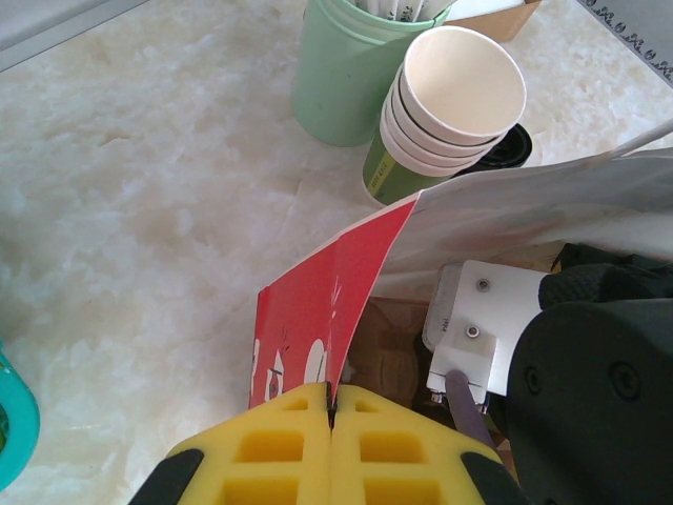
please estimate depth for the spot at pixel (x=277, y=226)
38.6 cm from the camera.

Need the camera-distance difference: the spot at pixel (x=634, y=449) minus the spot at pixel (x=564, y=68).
Just about -45.7 cm.

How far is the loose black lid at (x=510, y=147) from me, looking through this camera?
It's 41.1 cm away.

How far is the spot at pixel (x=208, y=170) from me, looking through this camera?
38.9 cm.

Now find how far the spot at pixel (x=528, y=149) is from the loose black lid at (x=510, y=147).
1.7 cm or so.

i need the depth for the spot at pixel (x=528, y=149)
The depth is 40.5 cm.

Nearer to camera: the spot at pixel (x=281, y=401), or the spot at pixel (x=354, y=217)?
Going with the spot at pixel (x=281, y=401).

